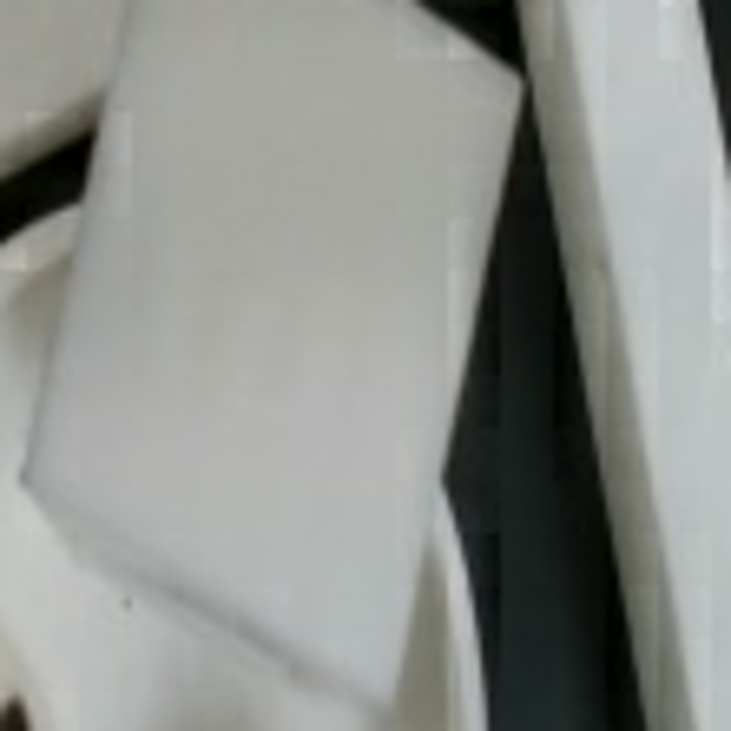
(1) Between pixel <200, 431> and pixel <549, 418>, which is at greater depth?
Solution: pixel <549, 418>
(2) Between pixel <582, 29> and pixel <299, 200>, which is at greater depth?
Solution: pixel <582, 29>
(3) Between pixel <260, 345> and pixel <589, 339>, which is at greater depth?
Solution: pixel <589, 339>
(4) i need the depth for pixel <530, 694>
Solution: approx. 192 mm
